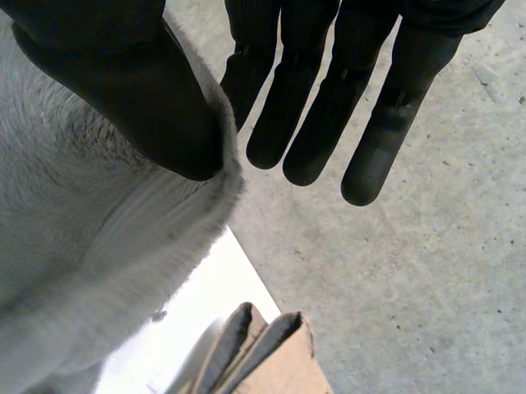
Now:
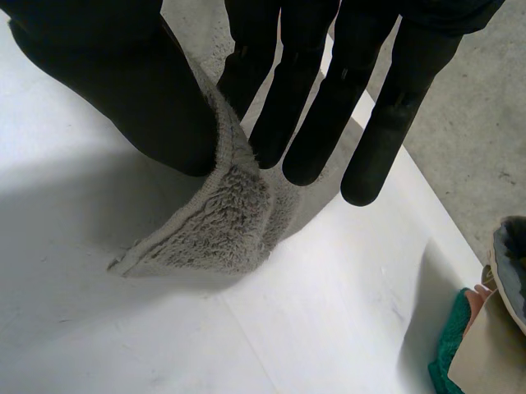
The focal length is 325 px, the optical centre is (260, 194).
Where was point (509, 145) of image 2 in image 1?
[297, 230]
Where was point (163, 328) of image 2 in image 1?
out of view
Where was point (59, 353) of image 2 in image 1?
out of view
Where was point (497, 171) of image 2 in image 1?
[292, 249]
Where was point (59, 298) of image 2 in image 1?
out of view
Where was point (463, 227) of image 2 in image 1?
[274, 293]
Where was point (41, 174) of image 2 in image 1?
out of view
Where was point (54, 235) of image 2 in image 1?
out of view
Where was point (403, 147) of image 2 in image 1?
[228, 226]
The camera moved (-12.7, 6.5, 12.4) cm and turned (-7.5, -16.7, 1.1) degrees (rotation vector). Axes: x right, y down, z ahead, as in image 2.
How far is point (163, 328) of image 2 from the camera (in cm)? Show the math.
Same point in image 1: out of view, so can't triangulate
Depth by eye ≈ 14.1 cm
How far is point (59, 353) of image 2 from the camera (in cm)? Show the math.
Same point in image 1: out of view, so can't triangulate
Depth by eye ≈ 11.3 cm
